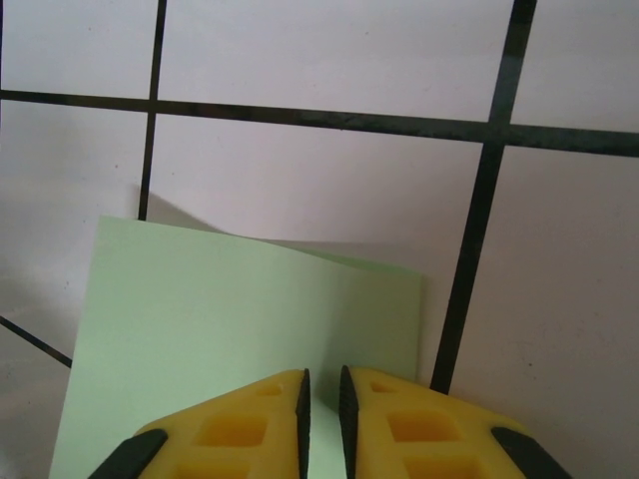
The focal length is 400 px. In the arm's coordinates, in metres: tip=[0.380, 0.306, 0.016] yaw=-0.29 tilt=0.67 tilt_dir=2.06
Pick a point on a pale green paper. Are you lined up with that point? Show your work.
Pale green paper: pixel (196, 314)
Going straight down, the gripper lands at: (332, 386)
Error right in the picture ~ -0.044 m
Error up in the picture ~ 0.014 m
Picture right, in the arm's axes = (cos(yaw), sin(yaw)) = (cos(-0.29), sin(-0.29)) = (0.958, -0.286)
Picture up, in the arm's axes = (-sin(yaw), cos(yaw)) = (0.286, 0.958)
Move = error right * picture right + error up * picture up = -0.044 * (0.958, -0.286) + 0.014 * (0.286, 0.958) = (-0.038, 0.026) m
Goal = tip + move = (0.380, 0.306) + (-0.038, 0.026) = (0.342, 0.332) m
Distance to move = sqrt((-0.038)**2 + 0.026**2) = 0.046 m
Lined up (within 0.02 m)? 0.046 >= 0.02, so no
